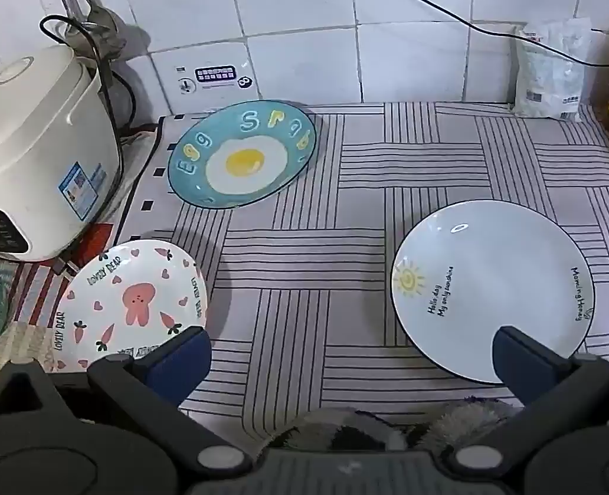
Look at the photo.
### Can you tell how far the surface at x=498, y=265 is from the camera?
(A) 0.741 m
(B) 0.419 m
B

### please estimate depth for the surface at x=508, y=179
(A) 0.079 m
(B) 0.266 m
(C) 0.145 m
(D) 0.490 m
D

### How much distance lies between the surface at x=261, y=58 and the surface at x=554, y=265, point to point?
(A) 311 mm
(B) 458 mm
B

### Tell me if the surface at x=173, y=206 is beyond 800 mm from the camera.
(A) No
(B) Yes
A

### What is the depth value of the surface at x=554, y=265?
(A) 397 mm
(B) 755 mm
A

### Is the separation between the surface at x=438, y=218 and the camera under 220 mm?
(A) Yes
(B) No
B

